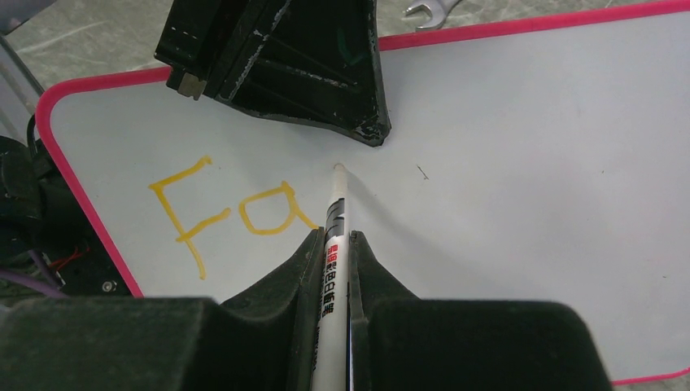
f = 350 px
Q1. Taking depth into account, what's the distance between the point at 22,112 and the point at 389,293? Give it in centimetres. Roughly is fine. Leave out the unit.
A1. 51

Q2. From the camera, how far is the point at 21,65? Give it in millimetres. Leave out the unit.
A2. 412

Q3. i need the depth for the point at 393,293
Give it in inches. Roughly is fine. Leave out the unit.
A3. 3

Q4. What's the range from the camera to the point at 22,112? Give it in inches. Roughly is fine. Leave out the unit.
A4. 16

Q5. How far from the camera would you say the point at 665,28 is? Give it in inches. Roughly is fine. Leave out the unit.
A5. 6

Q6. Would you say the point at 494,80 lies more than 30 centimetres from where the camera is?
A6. no

